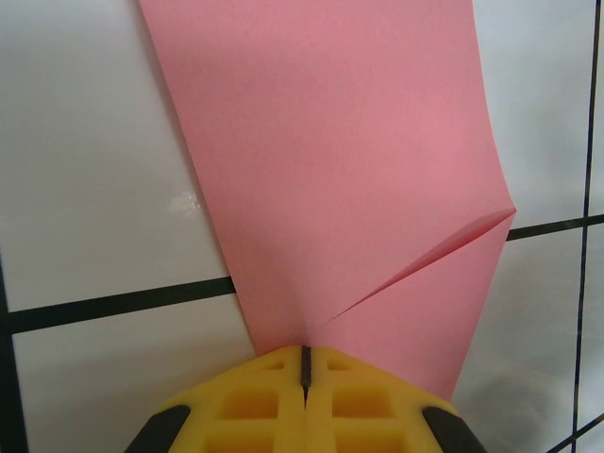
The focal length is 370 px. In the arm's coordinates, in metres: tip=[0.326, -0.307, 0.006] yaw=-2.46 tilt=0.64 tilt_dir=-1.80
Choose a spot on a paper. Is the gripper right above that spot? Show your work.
Paper: at (330, 142)
Going straight down, the gripper lands at: (302, 362)
Gap right in the image ≈ 0.008 m
Gap up in the image ≈ 0.056 m
Image right, in the arm's axes = (cos(yaw), sin(yaw)) = (cos(-2.46), sin(-2.46)) = (-0.777, -0.630)
Image up, in the arm's axes = (-sin(yaw), cos(yaw)) = (0.630, -0.777)
Move = gap right × image right + gap up × image up = 0.008 × (-0.777, -0.630) + 0.056 × (0.630, -0.777) = (0.029, -0.049) m
Goal = tip + move = (0.326, -0.307) + (0.029, -0.049) = (0.355, -0.356) m
Length of the move = √(0.029² + (-0.049)²) = 0.057 m
Lined up (within 0.02 m)? 0.057 ≥ 0.02, so no
